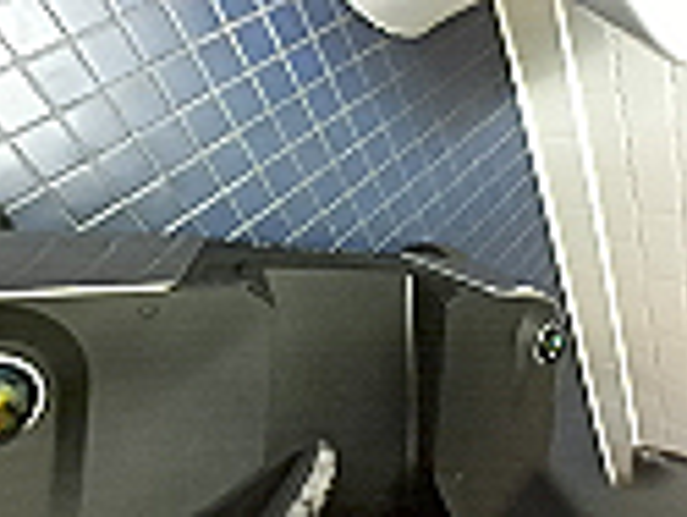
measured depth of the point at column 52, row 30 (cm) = 51
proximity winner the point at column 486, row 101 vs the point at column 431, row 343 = point at column 431, row 343
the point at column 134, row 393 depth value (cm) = 31
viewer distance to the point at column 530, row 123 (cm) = 96
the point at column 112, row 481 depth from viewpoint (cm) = 31
